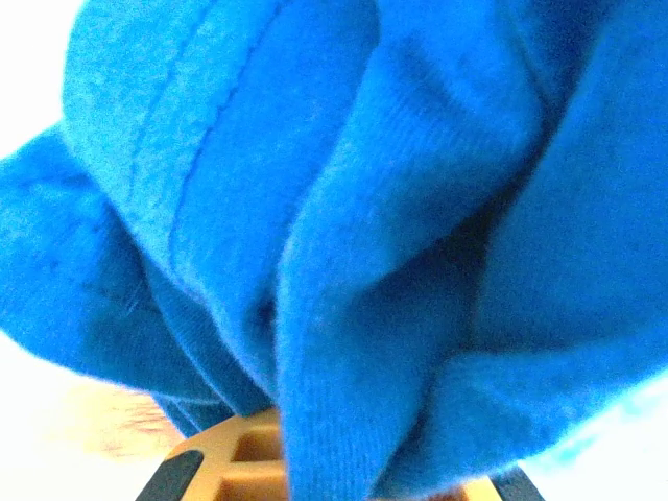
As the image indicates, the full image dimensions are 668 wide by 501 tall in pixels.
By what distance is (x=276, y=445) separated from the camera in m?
0.072

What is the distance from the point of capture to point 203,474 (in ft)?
0.191

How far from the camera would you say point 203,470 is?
0.059 meters
